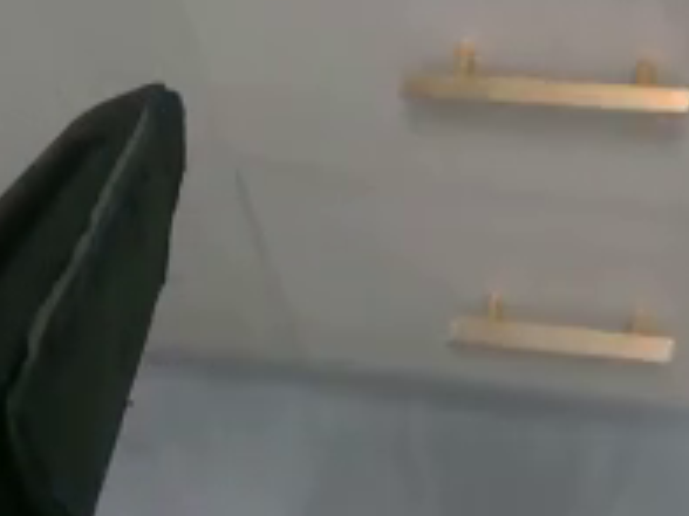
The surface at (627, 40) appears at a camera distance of 23 in.
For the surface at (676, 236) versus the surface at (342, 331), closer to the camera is the surface at (676, 236).
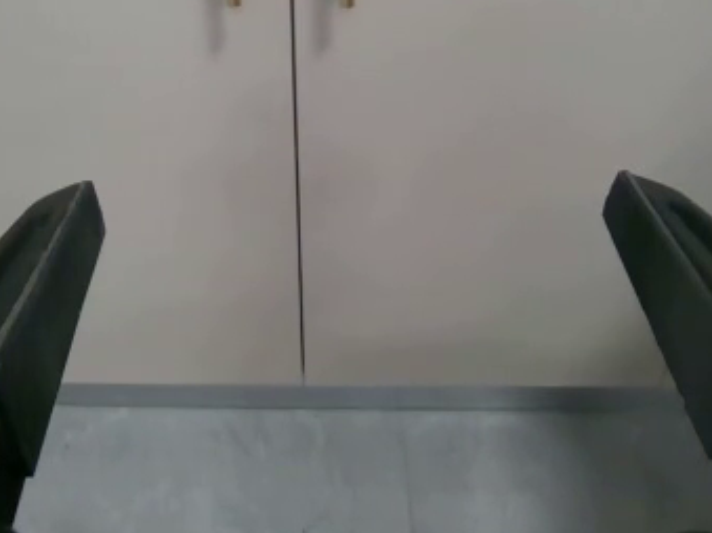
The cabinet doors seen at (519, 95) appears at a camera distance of 22 in.
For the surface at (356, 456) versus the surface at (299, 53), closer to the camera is the surface at (299, 53).
